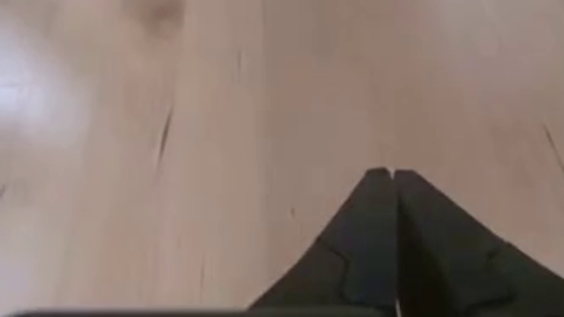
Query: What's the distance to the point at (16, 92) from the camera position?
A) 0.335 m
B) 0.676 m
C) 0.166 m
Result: A
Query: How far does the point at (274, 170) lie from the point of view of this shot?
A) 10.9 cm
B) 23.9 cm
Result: B
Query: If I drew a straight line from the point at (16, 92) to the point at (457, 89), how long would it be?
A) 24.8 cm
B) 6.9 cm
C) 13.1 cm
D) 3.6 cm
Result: A
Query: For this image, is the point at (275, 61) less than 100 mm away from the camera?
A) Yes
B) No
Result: B
